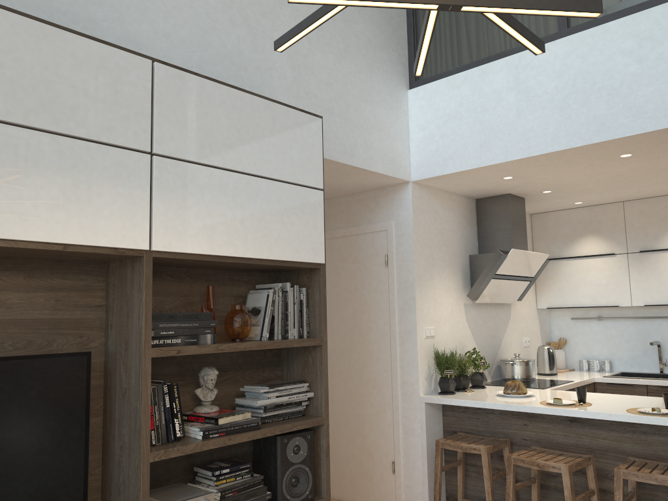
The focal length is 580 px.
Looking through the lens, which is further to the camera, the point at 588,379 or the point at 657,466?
the point at 588,379

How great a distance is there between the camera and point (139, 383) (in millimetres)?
2217

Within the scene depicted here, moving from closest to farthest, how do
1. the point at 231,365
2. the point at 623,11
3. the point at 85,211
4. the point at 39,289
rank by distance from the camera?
the point at 85,211 → the point at 39,289 → the point at 231,365 → the point at 623,11

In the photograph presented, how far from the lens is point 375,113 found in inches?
158

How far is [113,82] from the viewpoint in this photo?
7.26 ft

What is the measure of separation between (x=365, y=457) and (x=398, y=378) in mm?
698

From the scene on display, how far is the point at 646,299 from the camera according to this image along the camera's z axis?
5.04m

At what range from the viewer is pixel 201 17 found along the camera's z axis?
2986 millimetres

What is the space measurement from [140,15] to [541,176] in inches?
114

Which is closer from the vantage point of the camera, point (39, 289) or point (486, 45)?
point (39, 289)

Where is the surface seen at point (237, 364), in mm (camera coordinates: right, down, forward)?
(-490, 579, 2928)

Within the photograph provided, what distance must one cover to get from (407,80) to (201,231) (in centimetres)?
252

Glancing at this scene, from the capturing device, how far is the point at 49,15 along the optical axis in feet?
7.89

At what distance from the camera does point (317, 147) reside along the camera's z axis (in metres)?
3.03

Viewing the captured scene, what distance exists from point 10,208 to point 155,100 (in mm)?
729

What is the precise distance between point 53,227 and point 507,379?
12.8 ft

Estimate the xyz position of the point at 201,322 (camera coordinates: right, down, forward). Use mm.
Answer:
(-570, 310, 2485)

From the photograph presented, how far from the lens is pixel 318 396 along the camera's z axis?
2947 millimetres

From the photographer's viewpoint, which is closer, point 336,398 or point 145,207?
point 145,207

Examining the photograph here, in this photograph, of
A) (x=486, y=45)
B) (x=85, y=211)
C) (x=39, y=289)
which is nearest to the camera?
(x=85, y=211)

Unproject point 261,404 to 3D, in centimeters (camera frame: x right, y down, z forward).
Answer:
(-34, 72, 270)

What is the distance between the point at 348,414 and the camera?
4523mm

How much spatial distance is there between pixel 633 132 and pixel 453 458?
8.08ft
